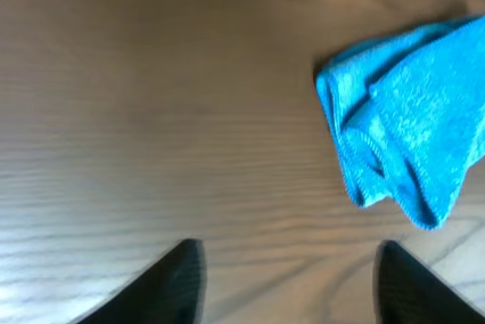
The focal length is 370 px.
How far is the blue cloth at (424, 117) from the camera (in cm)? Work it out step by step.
Actual size ≈ 12.5 cm
Opposite edges: (401, 34), (450, 211)
Size in pixels = √((450 − 401)² + (211 − 34)²) = 184 px
Distance from the camera = focal length × actual size ÷ size in pixels = 370 × 12.5 ÷ 184 = 25.1 cm
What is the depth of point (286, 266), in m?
0.252
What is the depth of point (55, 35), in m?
0.178
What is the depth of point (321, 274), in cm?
26.7
